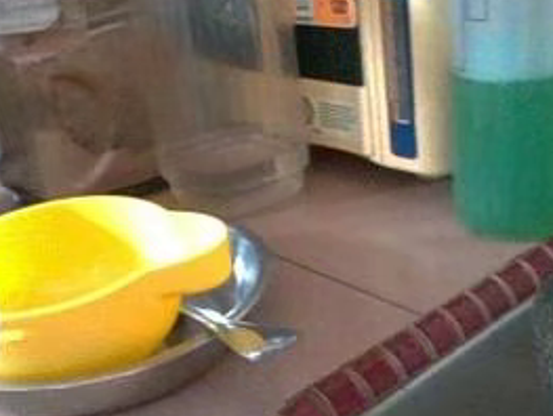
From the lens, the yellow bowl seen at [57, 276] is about 375 mm away.
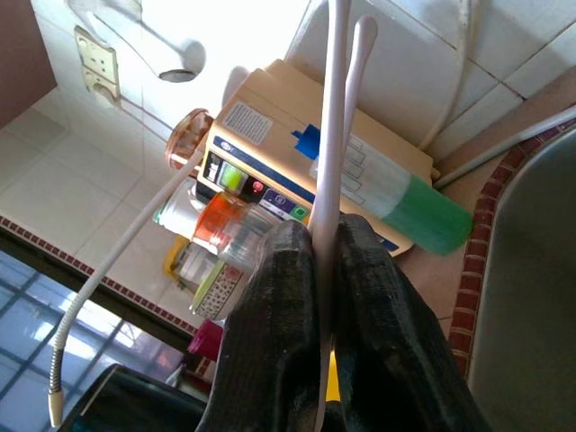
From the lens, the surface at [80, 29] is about 632 mm away.
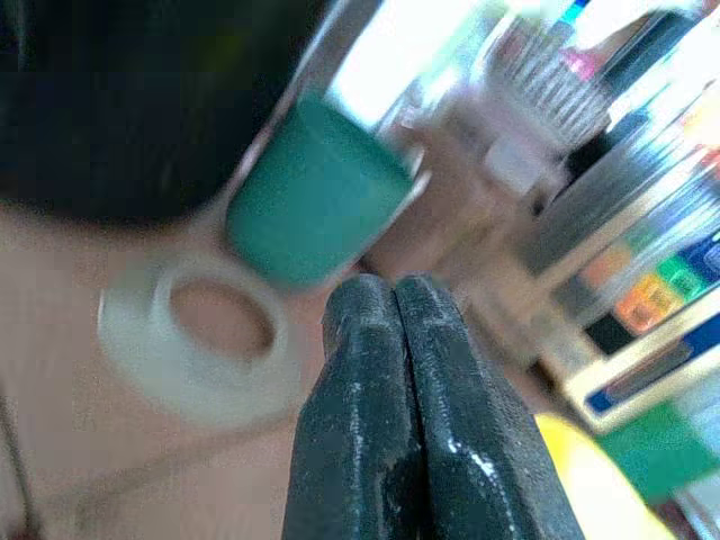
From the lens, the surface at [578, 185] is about 317 mm away.
